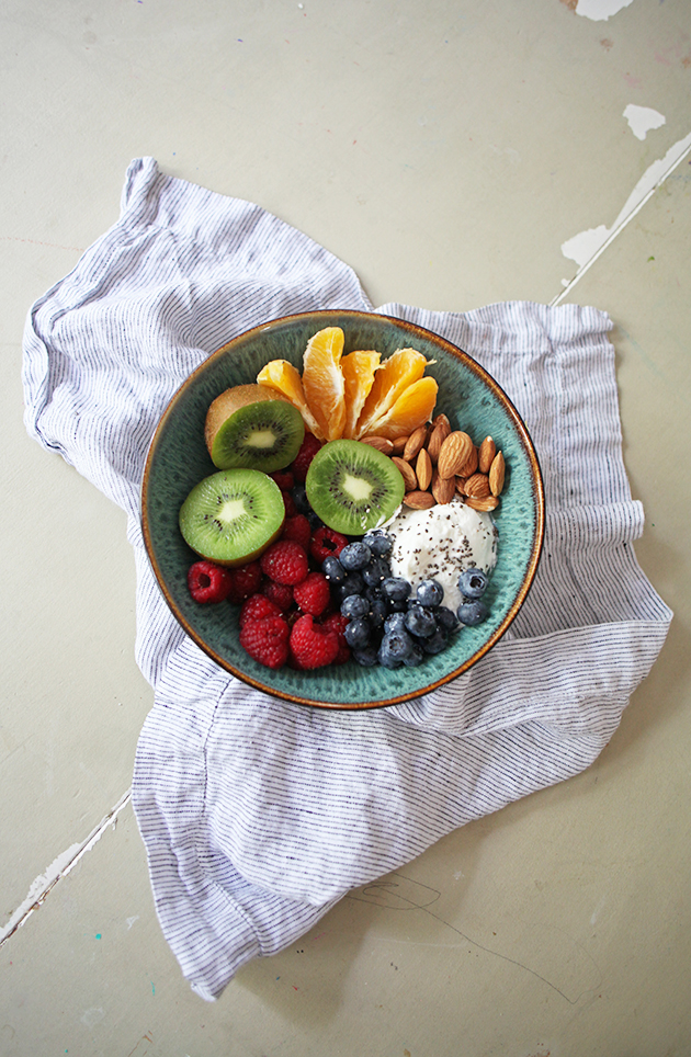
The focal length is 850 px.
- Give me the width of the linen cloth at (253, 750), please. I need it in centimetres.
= 33.4
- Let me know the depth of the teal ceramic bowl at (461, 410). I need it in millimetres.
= 388
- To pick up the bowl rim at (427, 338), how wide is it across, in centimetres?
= 17.3
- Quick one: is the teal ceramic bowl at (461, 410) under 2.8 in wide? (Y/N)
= N
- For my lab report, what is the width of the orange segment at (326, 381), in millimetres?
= 17
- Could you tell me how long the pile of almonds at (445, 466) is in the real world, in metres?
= 0.066
